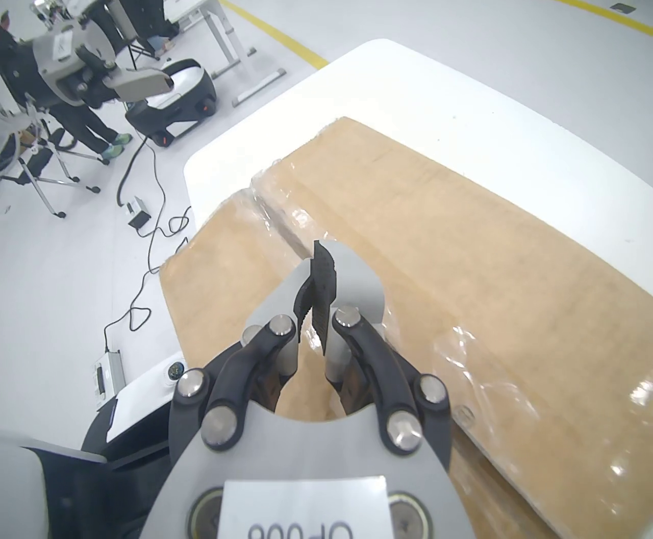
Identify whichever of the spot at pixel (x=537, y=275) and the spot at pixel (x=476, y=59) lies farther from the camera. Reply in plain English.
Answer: The spot at pixel (x=476, y=59), I'd say.
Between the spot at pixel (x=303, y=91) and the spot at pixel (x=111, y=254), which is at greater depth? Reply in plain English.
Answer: That would be the spot at pixel (x=111, y=254).
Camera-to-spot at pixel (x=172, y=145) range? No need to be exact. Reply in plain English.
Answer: I'd estimate 1.9 m.
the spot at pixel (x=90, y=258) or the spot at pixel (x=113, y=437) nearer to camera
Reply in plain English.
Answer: It's the spot at pixel (x=113, y=437).
